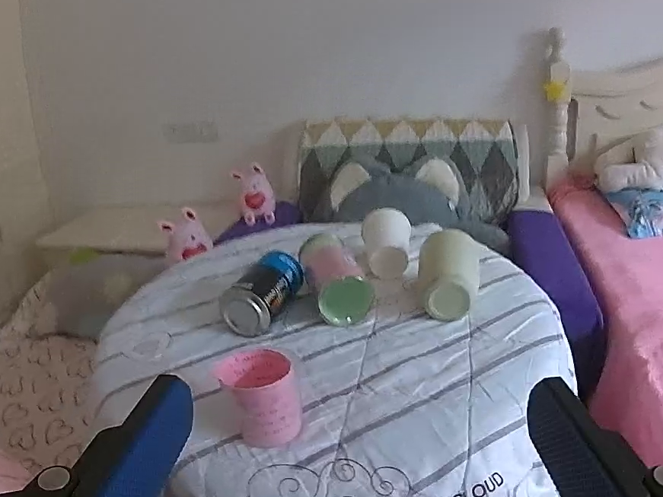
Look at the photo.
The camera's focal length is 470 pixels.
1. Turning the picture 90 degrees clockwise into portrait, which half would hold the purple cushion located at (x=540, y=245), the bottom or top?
bottom
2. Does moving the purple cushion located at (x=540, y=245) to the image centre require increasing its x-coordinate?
no
